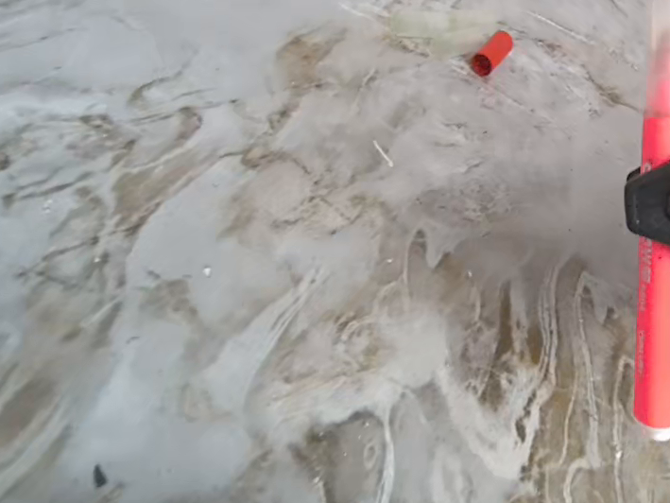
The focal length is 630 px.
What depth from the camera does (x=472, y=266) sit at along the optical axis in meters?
0.310

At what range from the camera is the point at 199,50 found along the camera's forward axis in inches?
13.64

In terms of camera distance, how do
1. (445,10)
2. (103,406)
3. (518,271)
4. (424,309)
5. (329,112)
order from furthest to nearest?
1. (445,10)
2. (329,112)
3. (518,271)
4. (424,309)
5. (103,406)

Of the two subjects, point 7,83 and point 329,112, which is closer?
point 7,83

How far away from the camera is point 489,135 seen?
0.371 m

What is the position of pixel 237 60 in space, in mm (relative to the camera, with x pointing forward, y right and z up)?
(348, -45, 91)

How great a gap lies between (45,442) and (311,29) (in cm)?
24.0

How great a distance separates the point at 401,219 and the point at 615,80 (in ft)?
0.834

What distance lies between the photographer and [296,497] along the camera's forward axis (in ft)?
0.761

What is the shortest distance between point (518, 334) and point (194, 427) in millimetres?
140

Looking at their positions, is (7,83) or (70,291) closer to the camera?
(70,291)

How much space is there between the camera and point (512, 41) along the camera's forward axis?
416 mm

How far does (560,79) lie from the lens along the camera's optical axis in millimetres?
431

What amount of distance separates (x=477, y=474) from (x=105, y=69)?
0.757ft

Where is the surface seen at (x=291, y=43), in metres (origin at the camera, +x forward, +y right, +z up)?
(0.368, -0.020, 0.107)

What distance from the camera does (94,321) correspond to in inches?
9.98

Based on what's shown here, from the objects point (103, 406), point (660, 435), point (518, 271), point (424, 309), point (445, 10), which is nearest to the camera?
point (660, 435)

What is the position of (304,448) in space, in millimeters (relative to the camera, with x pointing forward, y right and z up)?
(242, -7, -65)

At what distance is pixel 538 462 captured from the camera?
0.843 feet

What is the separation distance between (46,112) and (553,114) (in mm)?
275

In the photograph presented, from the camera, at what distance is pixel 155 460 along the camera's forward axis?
231mm

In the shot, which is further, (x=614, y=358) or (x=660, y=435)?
(x=614, y=358)

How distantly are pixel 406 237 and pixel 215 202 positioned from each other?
8.4 cm
